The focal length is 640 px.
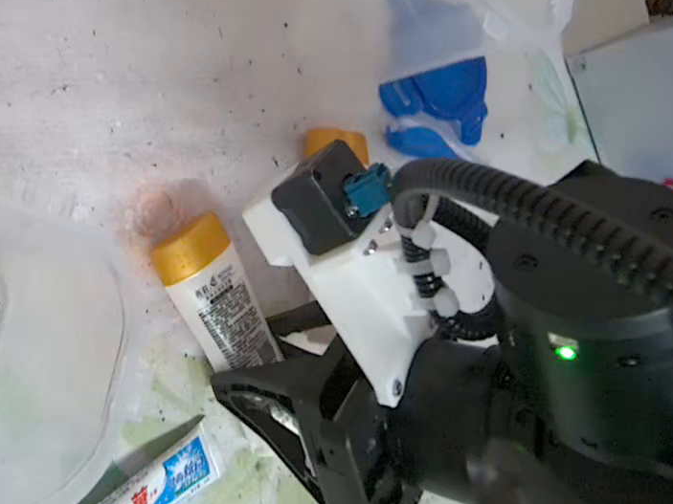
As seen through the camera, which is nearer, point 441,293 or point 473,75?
point 441,293

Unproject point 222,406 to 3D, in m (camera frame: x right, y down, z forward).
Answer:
(-0.064, 0.076, 0.362)

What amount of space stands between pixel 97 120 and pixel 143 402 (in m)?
0.137

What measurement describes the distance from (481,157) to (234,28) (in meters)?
0.225

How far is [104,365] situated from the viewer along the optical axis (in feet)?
1.040

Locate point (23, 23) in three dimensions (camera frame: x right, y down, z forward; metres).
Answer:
(-0.157, -0.106, 0.289)

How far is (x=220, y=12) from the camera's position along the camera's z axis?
37.0 centimetres

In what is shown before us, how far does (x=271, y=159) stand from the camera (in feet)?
1.281

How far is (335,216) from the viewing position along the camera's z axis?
0.252 m

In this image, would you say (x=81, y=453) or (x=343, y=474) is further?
(x=81, y=453)

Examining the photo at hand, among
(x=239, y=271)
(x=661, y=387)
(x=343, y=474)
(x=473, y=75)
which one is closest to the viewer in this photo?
(x=661, y=387)

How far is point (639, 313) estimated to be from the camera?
7.26 inches

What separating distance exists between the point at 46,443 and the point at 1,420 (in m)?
0.024

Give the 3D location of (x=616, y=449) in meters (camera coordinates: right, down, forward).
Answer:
(0.073, 0.048, 0.215)

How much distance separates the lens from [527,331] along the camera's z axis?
0.661 ft

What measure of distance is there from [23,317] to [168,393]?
3.40 inches

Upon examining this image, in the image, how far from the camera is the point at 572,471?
247 mm

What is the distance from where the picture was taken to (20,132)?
11.34 inches

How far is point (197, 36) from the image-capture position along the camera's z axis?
1.175 ft

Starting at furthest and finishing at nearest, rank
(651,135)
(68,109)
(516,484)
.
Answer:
(651,135), (68,109), (516,484)

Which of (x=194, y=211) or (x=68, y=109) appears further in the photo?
(x=194, y=211)

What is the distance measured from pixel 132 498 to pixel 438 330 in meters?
0.158

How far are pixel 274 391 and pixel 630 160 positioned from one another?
42.4cm
